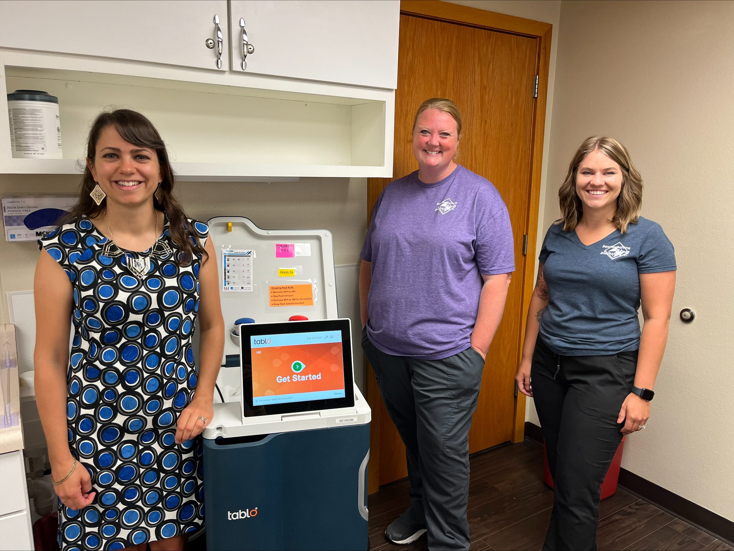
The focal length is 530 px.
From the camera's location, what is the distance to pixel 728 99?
1905mm

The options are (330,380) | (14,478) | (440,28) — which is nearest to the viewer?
(14,478)

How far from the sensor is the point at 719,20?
191 centimetres

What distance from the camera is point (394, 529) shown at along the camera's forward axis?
2023mm

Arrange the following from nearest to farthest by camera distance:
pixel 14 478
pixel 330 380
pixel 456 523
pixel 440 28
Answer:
1. pixel 14 478
2. pixel 330 380
3. pixel 456 523
4. pixel 440 28

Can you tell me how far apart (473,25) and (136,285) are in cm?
178

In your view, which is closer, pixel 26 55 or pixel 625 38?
pixel 26 55

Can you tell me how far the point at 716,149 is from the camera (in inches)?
76.8

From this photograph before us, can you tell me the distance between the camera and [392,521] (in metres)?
2.14

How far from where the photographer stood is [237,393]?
1646mm

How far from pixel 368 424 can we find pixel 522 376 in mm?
655

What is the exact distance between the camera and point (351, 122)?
1997 millimetres

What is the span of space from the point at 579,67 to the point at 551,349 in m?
1.45

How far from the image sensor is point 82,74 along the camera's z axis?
4.71 feet

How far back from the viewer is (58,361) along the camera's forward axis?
1256 millimetres

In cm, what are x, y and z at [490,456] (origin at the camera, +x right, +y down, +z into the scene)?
(62, 90, 267)

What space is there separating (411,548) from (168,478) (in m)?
1.04

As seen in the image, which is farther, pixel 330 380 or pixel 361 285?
pixel 361 285

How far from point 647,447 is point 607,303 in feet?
3.47

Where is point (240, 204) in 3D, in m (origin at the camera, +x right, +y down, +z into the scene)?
(-0.45, -0.25, 1.90)

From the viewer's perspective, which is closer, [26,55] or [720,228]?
[26,55]

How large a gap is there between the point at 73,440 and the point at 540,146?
225cm

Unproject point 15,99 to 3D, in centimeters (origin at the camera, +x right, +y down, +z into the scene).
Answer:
(-87, -44, 132)
